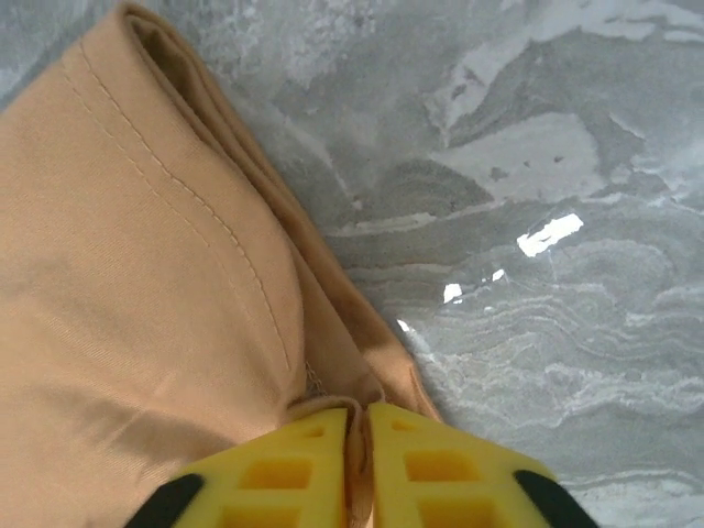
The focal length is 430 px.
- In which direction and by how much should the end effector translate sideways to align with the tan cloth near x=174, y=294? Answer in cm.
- Taken left-right from the claw, the tan cloth is located 4.5 cm left.
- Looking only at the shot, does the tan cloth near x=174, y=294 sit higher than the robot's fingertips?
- Yes.
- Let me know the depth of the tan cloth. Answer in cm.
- The distance from the camera to the tan cloth is 10.6 cm.
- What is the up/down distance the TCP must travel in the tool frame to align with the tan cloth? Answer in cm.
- The up/down move of the end effector in its own frame that lines it up with the tan cloth is 2.0 cm up.
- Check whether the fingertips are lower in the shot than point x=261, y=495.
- No.
